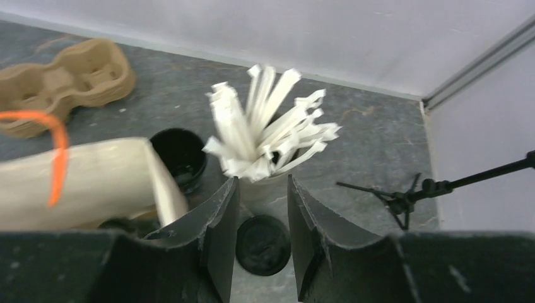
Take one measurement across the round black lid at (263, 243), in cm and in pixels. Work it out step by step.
Actual size ≈ 9.2 cm
Endpoints: (263, 215), (263, 275)
Size in pixels = 275 - 215 = 60 px
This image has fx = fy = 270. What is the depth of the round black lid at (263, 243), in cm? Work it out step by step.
Depth = focal length · actual size / size in pixels = 270 · 9.2 / 60 = 41.4 cm
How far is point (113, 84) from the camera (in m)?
0.442
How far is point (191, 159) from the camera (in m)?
0.455
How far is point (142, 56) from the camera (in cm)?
55.6
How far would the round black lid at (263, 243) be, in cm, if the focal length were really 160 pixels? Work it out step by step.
Depth = focal length · actual size / size in pixels = 160 · 9.2 / 60 = 24.5 cm
